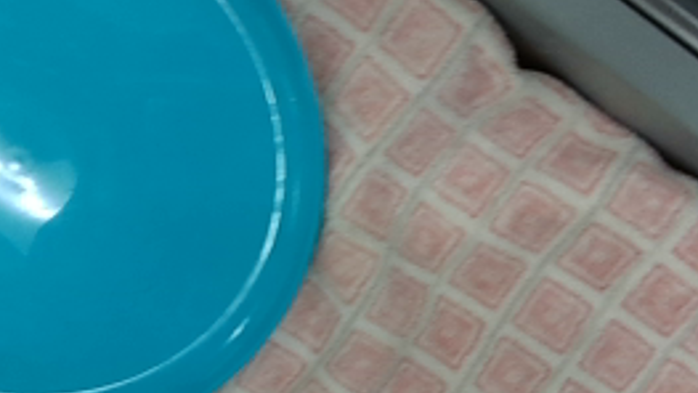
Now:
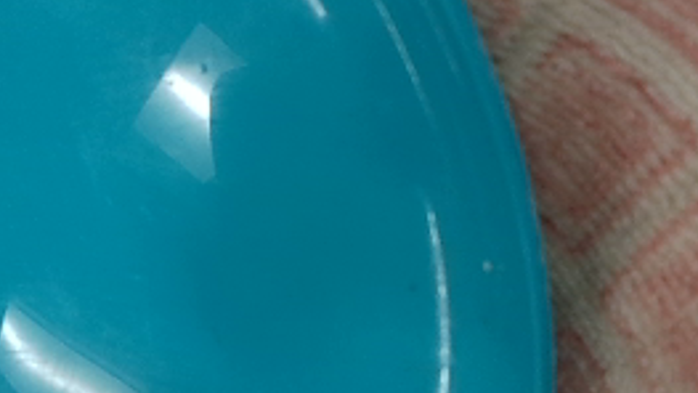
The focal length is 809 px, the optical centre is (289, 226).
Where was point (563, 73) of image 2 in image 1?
[314, 26]
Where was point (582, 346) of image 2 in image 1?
[332, 122]
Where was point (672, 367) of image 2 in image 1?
[361, 119]
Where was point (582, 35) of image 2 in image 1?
[319, 12]
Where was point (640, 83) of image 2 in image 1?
[339, 27]
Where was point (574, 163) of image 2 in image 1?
[321, 58]
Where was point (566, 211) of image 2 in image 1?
[320, 75]
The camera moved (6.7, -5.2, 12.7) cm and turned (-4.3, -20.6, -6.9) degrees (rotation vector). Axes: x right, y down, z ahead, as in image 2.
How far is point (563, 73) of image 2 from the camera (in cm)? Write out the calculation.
In image 1: (314, 26)
Lens distortion: small
Corrected for the turn = (314, 26) rotated by (4.3, 20.6, 6.9) degrees = (657, -37)
Shift in y = -37 - 73 = -110 px
Pixels from centre = -37 - 226 = -263 px
Depth = (focal length · move down - pixels from centre · move ahead) / shift = (809 · (-5.2) - (-263) · 12.7) / (-110) = (-4206.8 - (-3340.1)) / (-110) = -866.7 / (-110) = 7.9 cm
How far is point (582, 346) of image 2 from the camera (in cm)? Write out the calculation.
In image 1: (332, 122)
Lens distortion: small
Corrected for the turn = (332, 122) rotated by (4.3, 20.6, 6.9) degrees = (663, 72)
Shift in y = 72 - 346 = -274 px
Pixels from centre = 72 - 226 = -154 px
Depth = (focal length · move down - pixels from centre · move ahead) / shift = (809 · (-5.2) - (-154) · 12.7) / (-274) = (-4206.8 - (-1955.8)) / (-274) = -2251 / (-274) = 8.2 cm
